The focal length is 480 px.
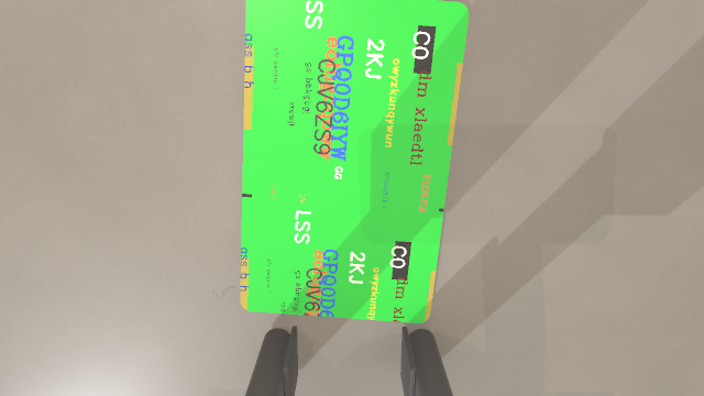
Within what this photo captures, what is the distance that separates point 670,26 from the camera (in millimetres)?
118

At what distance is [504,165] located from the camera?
127 millimetres

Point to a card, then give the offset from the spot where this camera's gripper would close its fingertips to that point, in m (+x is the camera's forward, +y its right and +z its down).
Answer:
(347,154), offset (-0.015, -0.001, -0.056)

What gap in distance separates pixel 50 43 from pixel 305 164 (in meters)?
0.070

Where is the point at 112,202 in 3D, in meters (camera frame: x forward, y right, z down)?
(0.130, -0.064, 0.001)

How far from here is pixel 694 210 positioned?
0.427 feet

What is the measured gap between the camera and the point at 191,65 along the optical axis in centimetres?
12.1

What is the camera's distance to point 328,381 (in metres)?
0.144

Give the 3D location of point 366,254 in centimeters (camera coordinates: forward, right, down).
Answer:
(13.3, 0.4, 1.6)

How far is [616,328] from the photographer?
0.456 feet

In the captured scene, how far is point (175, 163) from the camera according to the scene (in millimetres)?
127

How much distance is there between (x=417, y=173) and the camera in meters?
0.127
